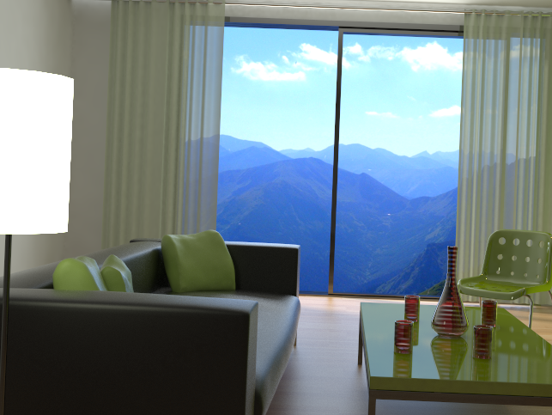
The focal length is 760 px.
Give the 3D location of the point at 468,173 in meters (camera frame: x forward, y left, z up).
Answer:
(6.57, -1.69, 0.30)

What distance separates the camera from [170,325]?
2239 mm

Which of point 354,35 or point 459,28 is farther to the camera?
point 354,35

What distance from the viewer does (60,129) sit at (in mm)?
1956

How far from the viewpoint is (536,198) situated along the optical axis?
656 cm

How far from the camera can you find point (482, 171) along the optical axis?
6.60 meters

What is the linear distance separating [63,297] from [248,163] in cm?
1067

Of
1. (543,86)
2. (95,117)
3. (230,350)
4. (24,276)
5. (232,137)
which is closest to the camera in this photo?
(230,350)

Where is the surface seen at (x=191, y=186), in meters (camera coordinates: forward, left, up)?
(6.80, 0.74, 0.19)

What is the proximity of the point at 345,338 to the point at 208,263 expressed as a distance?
46.2 inches

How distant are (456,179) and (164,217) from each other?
7056 millimetres

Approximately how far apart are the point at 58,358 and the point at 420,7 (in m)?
5.33

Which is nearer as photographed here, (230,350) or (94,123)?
(230,350)

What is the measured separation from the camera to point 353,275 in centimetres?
1302

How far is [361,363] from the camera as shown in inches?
168

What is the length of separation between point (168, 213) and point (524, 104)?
10.7 ft

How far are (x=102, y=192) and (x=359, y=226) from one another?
6693 mm

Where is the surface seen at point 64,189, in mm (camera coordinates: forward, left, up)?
(1996, 538, 47)

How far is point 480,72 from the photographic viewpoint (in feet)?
21.4

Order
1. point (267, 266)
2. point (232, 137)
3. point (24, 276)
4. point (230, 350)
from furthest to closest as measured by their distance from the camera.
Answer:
1. point (232, 137)
2. point (267, 266)
3. point (24, 276)
4. point (230, 350)

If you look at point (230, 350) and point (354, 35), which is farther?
point (354, 35)

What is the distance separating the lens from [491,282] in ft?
15.8

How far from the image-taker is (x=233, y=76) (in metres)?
12.8
